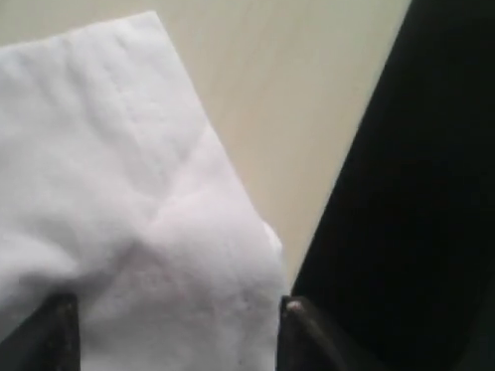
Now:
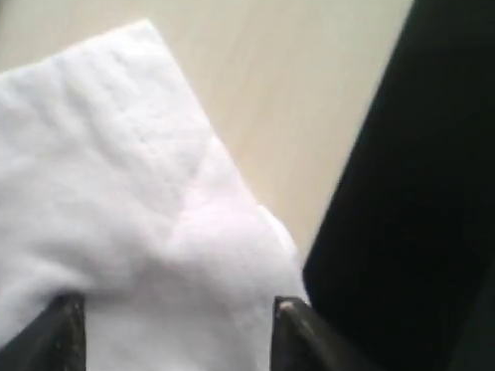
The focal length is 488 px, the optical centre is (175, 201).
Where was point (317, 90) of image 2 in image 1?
[337, 27]
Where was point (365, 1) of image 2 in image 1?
out of view
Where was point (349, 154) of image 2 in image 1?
[370, 92]
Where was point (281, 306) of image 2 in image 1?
on the gripper
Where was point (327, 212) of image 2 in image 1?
[349, 149]
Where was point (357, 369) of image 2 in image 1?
on the gripper
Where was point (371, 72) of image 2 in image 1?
[389, 11]
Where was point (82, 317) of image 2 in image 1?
on the gripper
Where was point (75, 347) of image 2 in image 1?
on the gripper
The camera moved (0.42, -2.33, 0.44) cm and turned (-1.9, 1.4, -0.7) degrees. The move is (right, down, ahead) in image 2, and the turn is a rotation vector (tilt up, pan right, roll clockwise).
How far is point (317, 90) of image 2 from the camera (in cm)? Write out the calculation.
In image 1: (337, 27)
Lens distortion: small
With the camera's turn undone = (337, 27) rotated by (1.9, -1.4, 0.7) degrees = (328, 12)
Shift in y = 12 - 90 = -78 px
Pixels from centre = 12 - 201 = -189 px
Depth = (focal length * move down - pixels from centre * move ahead) / shift = (488 * (-2.33) - (-189) * 0.44) / (-78) = (-1137.04 - (-83.16)) / (-78) = -1053.88 / (-78) = 13.5 cm
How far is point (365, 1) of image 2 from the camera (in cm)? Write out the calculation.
In image 1: out of view, so can't triangulate
Depth ≈ 13.8 cm
